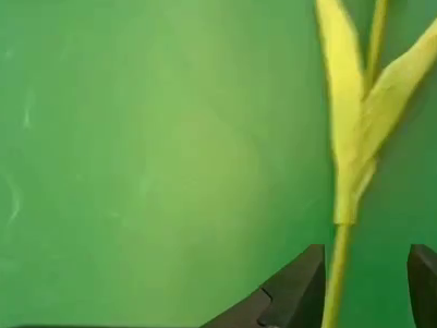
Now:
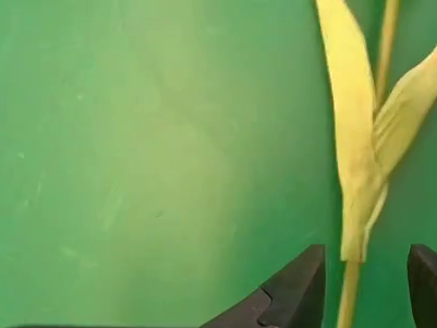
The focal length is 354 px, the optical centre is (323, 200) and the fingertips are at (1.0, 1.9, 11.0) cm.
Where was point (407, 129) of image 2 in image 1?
[391, 112]
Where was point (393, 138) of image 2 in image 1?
[380, 120]
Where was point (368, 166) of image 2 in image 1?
[358, 143]
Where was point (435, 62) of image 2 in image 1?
[417, 53]
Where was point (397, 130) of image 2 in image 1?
[383, 113]
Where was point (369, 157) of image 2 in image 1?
[359, 135]
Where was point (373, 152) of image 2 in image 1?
[362, 130]
